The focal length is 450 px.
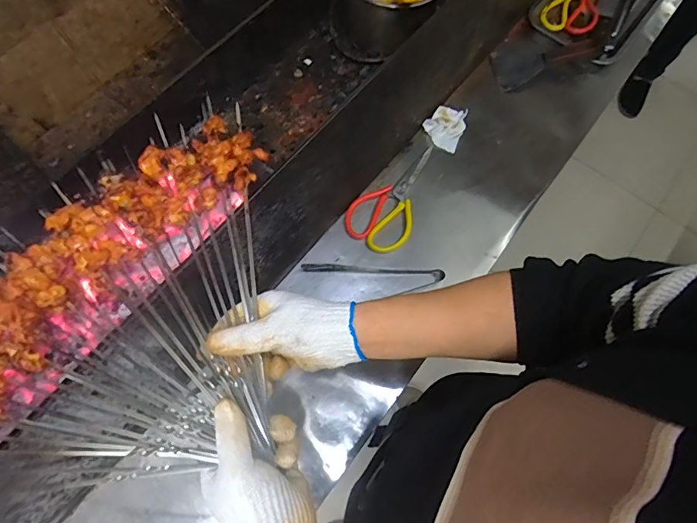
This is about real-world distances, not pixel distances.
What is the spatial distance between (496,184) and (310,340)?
0.526m

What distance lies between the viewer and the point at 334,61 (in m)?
0.677

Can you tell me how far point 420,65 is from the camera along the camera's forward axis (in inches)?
26.84

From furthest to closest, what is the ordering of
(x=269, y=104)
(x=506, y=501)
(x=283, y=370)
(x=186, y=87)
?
(x=269, y=104)
(x=186, y=87)
(x=283, y=370)
(x=506, y=501)

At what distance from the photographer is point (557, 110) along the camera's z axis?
876mm

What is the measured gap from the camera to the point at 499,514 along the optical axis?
0.830ft

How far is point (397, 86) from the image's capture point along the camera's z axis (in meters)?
0.658

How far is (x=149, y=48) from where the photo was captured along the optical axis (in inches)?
34.72

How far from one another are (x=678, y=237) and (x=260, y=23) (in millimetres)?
1629

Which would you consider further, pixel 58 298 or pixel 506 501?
pixel 58 298

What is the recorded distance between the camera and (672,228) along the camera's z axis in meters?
1.578

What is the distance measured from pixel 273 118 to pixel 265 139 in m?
0.032

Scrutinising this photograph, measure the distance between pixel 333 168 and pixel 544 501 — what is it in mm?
478

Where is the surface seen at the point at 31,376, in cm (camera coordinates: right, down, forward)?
(-29.4, 10.7, 43.1)

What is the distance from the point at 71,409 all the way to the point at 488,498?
37.8cm

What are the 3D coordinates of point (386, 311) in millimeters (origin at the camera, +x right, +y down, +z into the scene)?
(38, 48, 432)

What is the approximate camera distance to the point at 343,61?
0.679 meters

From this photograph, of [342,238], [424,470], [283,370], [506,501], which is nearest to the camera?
[506,501]

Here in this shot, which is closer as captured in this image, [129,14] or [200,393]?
[200,393]

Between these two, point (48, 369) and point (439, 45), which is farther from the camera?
point (439, 45)

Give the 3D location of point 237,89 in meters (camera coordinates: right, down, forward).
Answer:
(-0.160, -0.248, 0.655)

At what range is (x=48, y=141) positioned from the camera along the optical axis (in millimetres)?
803

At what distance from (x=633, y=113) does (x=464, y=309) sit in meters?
1.969
